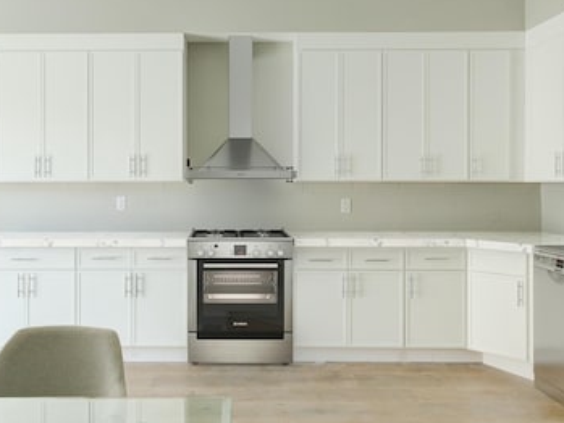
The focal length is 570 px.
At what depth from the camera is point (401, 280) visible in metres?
4.51

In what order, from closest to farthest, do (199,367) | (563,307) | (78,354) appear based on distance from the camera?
(78,354) → (563,307) → (199,367)

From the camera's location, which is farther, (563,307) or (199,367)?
(199,367)

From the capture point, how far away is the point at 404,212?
5098 mm

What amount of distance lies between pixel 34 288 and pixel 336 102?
2806mm

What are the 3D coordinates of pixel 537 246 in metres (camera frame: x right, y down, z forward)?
(1.69, 0.22, 3.97)

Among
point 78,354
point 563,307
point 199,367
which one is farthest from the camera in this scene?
point 199,367

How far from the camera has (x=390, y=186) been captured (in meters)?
5.06

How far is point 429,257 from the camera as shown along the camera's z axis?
4.52 meters

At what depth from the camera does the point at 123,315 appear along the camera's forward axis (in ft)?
14.3

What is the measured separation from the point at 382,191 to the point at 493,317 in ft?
4.45

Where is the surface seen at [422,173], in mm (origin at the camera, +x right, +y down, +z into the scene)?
(1140, -319, 4751)

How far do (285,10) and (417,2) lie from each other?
43.3 inches

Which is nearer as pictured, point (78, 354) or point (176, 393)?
point (78, 354)

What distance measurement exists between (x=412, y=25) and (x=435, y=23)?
0.19 m

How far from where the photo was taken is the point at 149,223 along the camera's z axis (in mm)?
4915

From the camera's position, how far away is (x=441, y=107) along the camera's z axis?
472cm

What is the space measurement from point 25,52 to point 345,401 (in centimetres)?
360

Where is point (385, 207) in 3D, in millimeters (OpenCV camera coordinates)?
(896, -44, 5082)

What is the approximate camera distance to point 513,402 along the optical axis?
12.6 feet

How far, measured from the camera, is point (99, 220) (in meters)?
4.87

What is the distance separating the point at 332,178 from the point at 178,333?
68.6 inches

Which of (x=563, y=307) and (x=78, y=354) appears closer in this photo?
(x=78, y=354)
